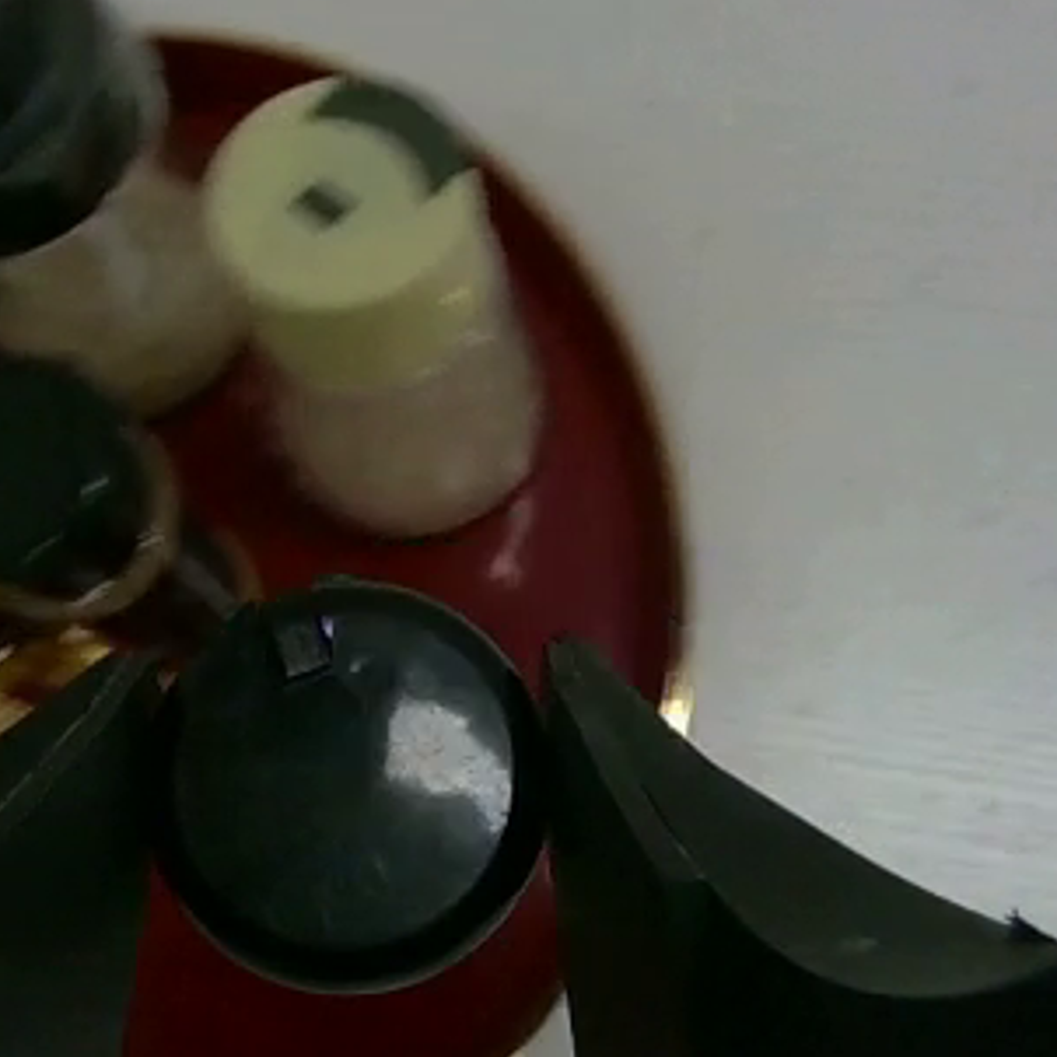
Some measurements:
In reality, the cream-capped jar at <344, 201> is 0.05m wide.
